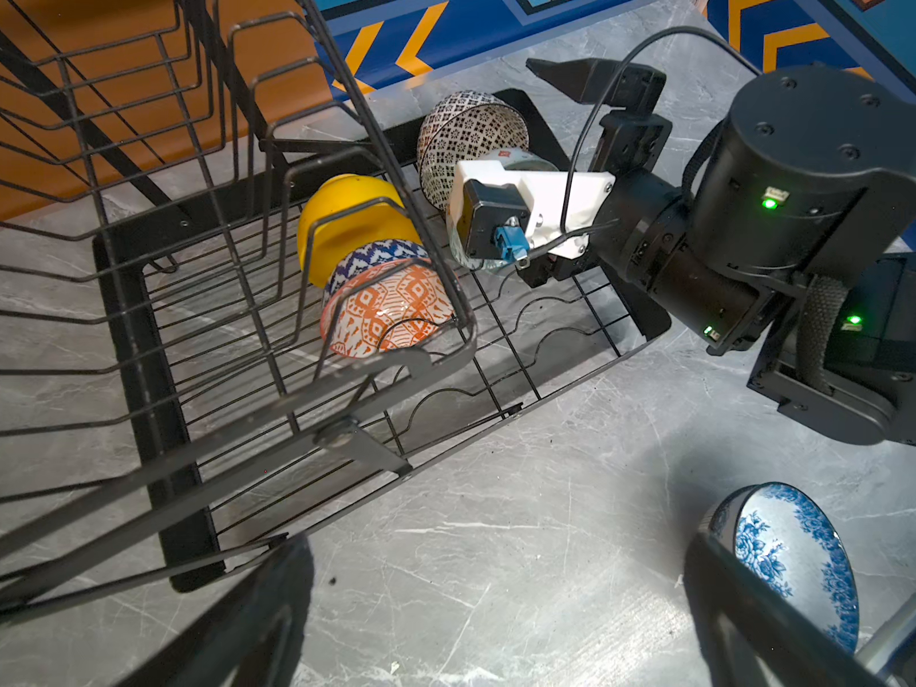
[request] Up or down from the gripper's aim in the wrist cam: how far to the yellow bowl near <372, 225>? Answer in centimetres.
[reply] 2.4cm up
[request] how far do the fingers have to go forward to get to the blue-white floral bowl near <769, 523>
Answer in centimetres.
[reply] 16.0cm
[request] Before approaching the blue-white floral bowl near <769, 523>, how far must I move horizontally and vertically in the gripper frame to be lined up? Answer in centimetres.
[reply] 23.0cm right / 19.1cm down
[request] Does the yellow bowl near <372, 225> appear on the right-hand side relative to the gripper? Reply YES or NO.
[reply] NO
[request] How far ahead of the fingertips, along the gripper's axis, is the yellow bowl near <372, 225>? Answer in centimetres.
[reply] 25.2cm
